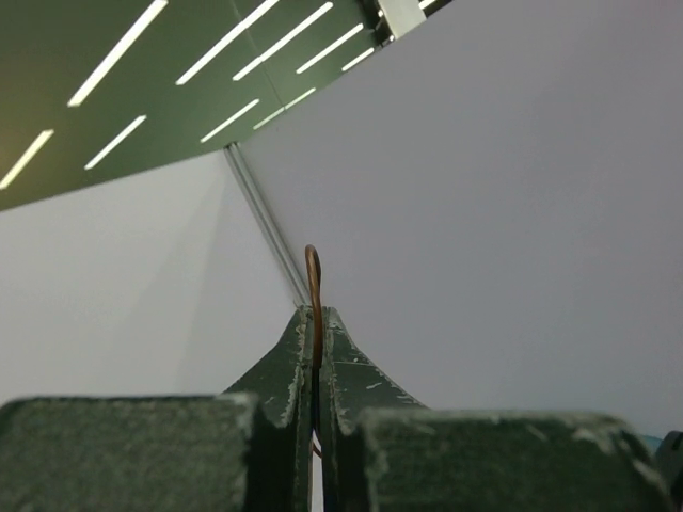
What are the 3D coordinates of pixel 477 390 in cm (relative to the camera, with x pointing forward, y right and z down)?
(101.9, 29.6, 29.4)

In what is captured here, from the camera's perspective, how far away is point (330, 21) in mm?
3343

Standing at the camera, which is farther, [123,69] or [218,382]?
[123,69]

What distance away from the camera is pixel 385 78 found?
0.874 m

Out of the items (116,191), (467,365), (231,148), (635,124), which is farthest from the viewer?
(231,148)

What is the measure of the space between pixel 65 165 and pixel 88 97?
37.80 inches

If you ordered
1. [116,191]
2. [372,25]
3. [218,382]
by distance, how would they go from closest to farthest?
[218,382] < [116,191] < [372,25]

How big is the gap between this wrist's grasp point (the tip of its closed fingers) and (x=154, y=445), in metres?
0.108

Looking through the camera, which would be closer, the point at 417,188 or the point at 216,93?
the point at 417,188

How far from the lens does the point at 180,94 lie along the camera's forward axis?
3.642m

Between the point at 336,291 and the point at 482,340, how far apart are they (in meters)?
0.347

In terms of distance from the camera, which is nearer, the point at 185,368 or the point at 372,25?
the point at 185,368

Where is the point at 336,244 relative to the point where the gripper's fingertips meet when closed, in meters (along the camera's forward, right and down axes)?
(0.912, -0.004, -0.045)

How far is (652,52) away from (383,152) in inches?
17.62

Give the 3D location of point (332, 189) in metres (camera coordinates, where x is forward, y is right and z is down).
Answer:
(1.012, -0.021, -0.146)

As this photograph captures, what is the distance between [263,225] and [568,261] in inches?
25.69

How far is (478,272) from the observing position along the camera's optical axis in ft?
3.024

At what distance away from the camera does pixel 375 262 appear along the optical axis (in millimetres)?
1030

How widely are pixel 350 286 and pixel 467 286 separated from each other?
0.273m

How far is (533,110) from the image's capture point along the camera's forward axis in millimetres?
778

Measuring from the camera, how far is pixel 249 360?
0.313 ft

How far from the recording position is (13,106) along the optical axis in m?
2.724

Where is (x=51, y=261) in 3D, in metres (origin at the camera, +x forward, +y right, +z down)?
(0.726, -0.475, 0.010)

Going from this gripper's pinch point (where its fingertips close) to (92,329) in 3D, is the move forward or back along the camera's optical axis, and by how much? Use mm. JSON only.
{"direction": "forward", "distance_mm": 597}

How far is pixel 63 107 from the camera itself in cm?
300.8

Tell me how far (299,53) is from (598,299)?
131.27 inches

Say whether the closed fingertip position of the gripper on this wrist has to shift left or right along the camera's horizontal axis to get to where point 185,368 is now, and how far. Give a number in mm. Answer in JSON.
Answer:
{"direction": "left", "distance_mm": 288}
